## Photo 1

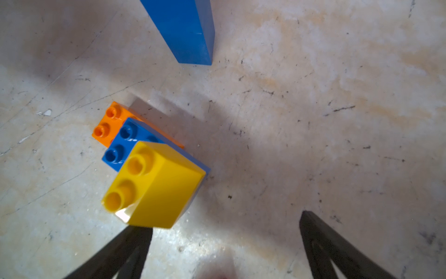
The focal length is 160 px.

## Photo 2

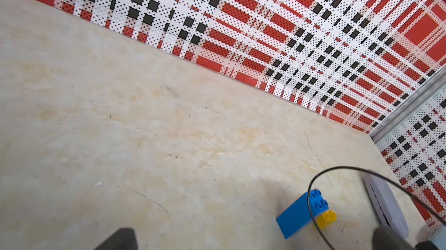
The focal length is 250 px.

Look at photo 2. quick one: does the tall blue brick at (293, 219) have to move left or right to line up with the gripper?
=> left
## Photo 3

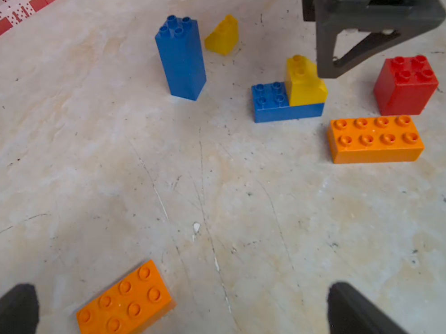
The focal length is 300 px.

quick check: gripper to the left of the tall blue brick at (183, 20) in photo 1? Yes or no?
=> no
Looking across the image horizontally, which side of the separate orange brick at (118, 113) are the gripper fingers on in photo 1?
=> right
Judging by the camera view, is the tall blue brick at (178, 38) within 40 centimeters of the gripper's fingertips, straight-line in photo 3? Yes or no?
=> yes
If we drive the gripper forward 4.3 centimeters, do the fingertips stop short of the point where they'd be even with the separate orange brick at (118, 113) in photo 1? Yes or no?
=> yes
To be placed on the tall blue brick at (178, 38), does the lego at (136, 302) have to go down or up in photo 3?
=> up
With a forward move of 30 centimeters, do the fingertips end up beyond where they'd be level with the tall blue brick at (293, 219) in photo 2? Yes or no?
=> yes
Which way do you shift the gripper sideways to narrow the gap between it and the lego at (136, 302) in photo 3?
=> left
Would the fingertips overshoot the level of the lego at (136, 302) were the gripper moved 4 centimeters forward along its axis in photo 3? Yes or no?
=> no
